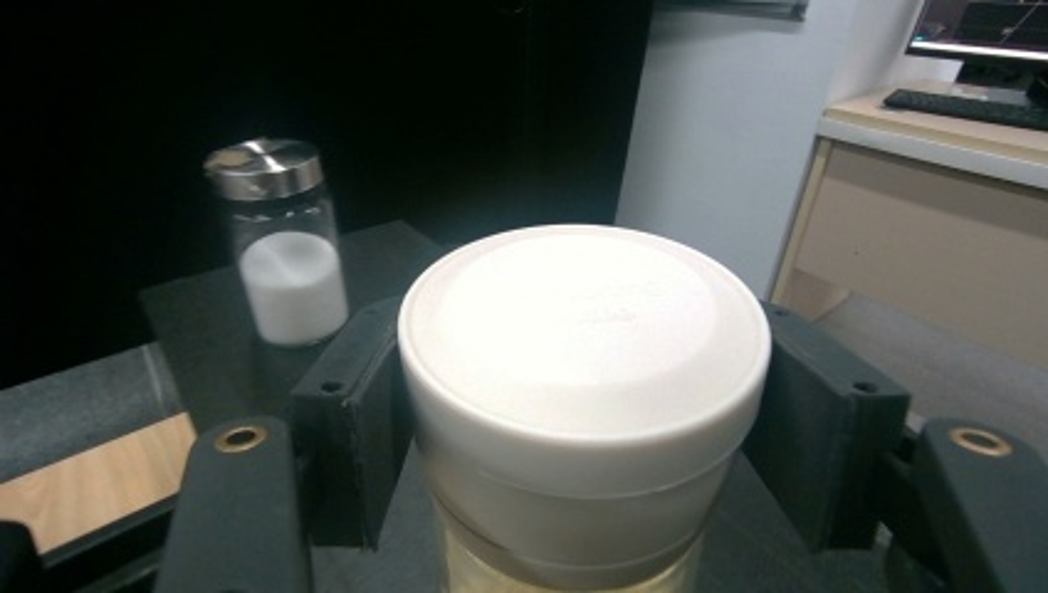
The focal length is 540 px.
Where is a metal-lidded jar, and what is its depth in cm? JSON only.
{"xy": [263, 171], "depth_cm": 24.6}
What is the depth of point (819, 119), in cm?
144.2
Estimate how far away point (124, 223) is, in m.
1.043
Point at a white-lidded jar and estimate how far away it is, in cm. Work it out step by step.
Location: (587, 339)
Edge pixels: (414, 407), (757, 407)
Size in the image = 757 − 414 = 343 px
Physical size ≈ 4.9 cm
Depth = focal length × physical size / size in the image = 540 × 4.9 / 343 = 7.7 cm
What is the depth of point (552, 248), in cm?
10.7
